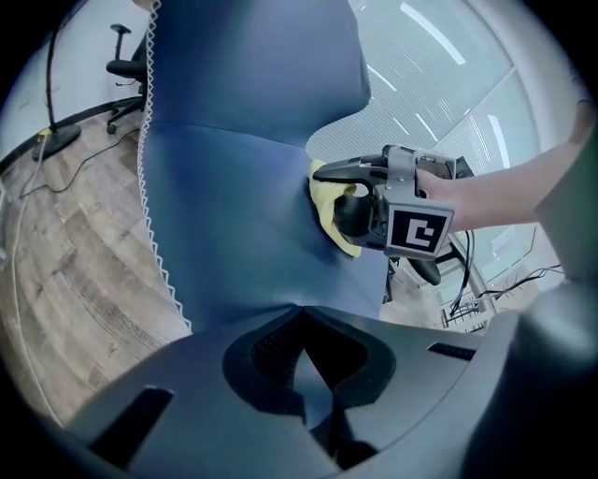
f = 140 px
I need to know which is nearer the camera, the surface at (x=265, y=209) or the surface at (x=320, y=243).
the surface at (x=265, y=209)
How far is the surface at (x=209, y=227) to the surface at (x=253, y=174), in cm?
10.3 cm
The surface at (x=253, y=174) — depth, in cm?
17.1 cm
